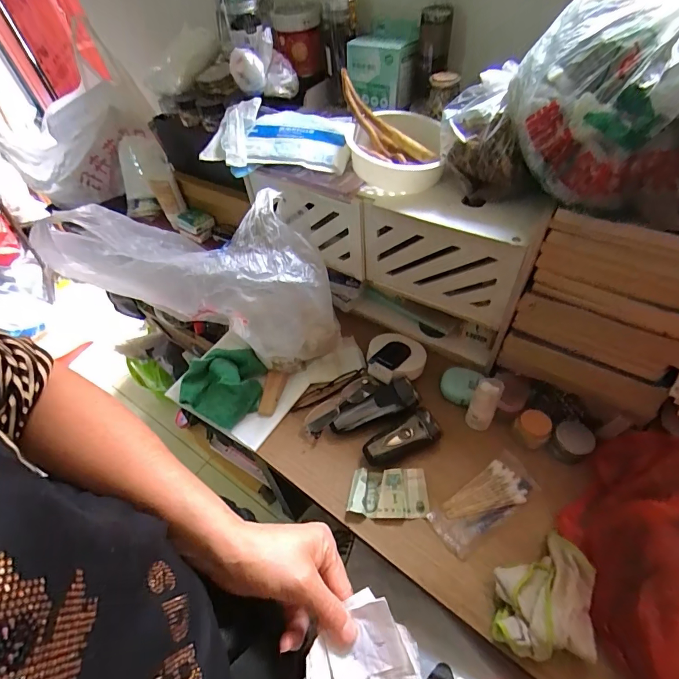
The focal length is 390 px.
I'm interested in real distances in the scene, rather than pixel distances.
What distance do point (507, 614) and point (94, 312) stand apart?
235.9cm

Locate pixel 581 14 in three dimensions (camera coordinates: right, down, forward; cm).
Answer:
(22.9, -30.8, 36.7)

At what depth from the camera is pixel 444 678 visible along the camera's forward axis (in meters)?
0.45

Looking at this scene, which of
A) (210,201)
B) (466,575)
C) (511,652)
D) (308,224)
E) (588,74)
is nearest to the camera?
(588,74)

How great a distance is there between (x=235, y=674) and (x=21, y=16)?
2.25 metres

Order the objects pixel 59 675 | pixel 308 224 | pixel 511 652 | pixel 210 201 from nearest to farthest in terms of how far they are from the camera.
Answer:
pixel 59 675 < pixel 511 652 < pixel 308 224 < pixel 210 201

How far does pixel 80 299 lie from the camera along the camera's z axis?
2108 millimetres

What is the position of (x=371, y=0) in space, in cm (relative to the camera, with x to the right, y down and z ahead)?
(4.8, -51.1, 58.4)

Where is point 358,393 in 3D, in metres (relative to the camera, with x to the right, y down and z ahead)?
(0.031, 0.089, 0.641)

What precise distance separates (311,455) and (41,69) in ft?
6.88

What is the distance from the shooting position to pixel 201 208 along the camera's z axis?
87.8cm

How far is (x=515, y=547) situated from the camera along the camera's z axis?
1.627 feet

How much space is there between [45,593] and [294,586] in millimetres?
176

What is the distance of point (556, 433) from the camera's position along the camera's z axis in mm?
548

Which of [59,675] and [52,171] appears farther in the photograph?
[52,171]

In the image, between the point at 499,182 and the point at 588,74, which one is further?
the point at 499,182

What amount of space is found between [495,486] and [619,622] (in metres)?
0.18

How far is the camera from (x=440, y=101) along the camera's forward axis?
582 millimetres

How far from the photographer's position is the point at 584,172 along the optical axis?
0.38m

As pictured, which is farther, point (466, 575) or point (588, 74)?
point (466, 575)

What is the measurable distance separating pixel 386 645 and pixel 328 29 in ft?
2.66

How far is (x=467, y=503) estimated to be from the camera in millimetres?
527

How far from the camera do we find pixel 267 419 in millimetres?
631
